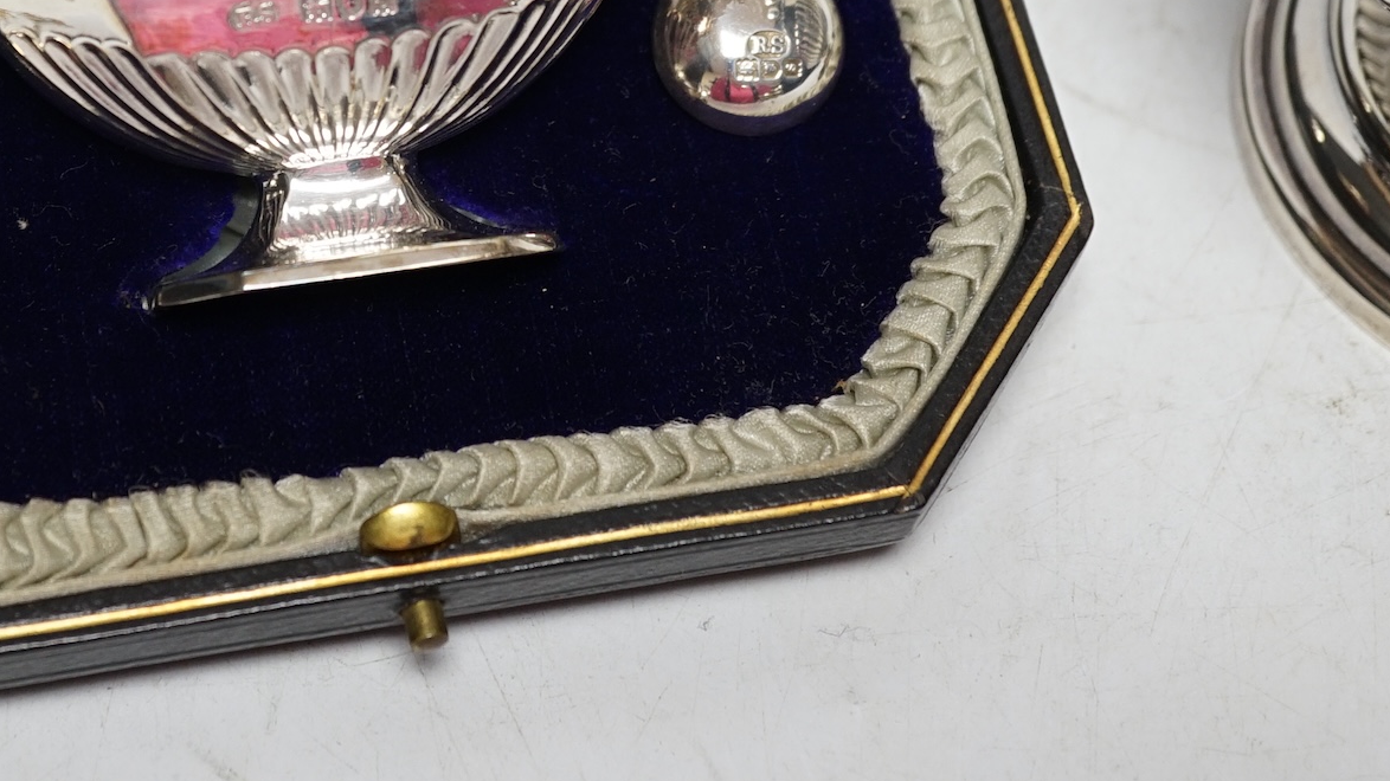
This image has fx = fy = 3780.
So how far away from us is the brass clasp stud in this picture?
about 38.1cm
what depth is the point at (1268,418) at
about 41.0cm
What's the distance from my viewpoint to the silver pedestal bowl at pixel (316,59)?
about 39.8cm
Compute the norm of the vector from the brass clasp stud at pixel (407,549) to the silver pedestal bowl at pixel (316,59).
about 5.3cm
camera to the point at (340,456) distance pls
about 39.4cm
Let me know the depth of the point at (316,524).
about 38.7cm
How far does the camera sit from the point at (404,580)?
about 38.2cm
